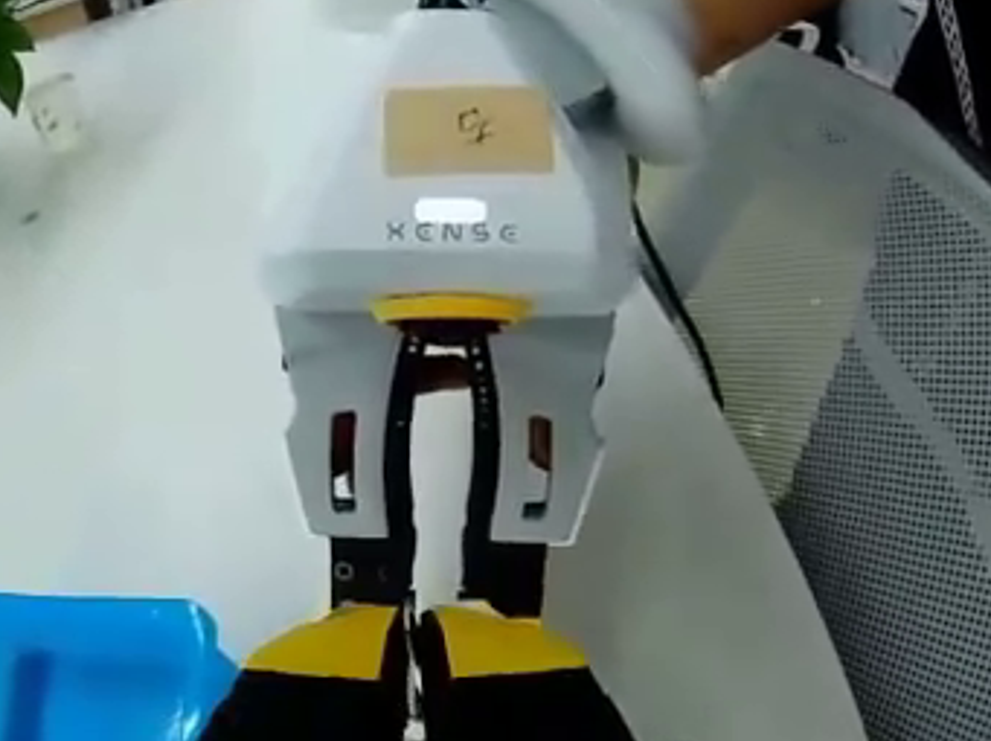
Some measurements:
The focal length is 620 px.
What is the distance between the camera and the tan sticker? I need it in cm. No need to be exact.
Around 9 centimetres.
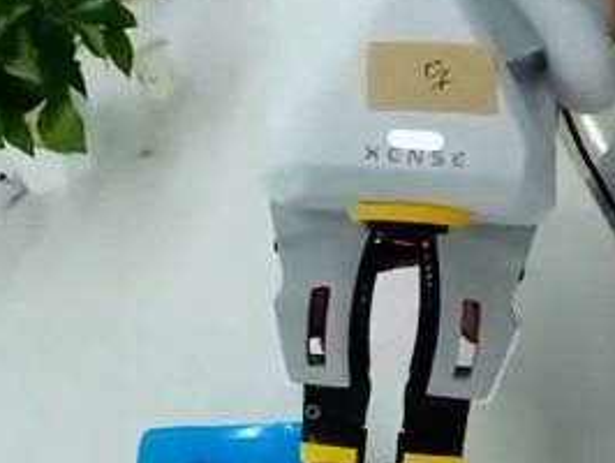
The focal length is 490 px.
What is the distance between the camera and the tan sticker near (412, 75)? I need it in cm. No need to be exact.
Around 9 centimetres.
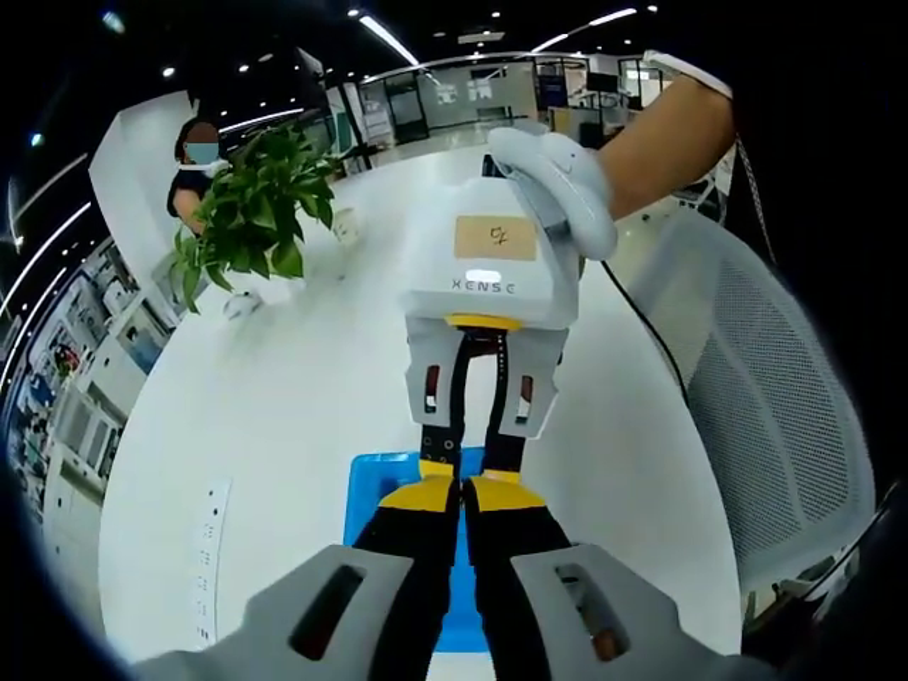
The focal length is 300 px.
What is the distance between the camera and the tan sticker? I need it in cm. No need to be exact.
Around 9 centimetres.
